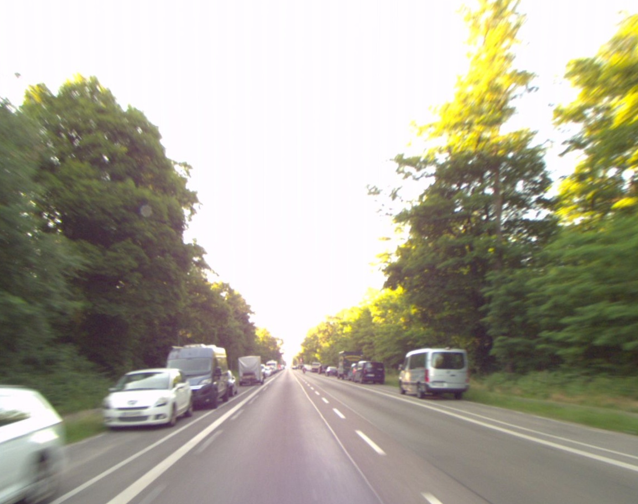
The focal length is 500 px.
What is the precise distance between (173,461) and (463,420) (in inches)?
379

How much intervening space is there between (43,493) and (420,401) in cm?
1876

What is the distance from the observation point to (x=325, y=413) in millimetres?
16043

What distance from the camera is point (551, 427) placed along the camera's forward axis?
13.7m

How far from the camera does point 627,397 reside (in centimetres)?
1876

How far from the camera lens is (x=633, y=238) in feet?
61.2

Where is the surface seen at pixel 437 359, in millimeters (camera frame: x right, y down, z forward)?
(6230, 5687, 26567)

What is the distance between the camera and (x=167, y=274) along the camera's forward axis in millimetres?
29982

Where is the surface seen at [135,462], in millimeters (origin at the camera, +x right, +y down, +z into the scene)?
(-3388, 3780, 8455)

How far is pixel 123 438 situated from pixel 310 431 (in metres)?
4.69

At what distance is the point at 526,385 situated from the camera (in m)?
25.3

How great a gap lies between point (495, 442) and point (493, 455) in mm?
1806

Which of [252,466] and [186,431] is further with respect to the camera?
[186,431]

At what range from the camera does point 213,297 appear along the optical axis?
43071 millimetres

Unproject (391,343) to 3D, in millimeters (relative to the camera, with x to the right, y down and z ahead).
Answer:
(8247, 10476, 57717)

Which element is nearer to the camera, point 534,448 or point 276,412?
point 534,448

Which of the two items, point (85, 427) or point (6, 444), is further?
point (85, 427)

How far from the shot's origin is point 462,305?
32739mm

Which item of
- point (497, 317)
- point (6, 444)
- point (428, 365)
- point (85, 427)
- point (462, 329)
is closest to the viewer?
point (6, 444)

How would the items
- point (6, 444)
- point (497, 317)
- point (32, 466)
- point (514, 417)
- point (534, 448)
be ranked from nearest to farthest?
point (6, 444) < point (32, 466) < point (534, 448) < point (514, 417) < point (497, 317)

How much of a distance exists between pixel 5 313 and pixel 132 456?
30.3ft

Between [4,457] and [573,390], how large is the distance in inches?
916

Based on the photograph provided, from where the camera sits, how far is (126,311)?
27610 mm
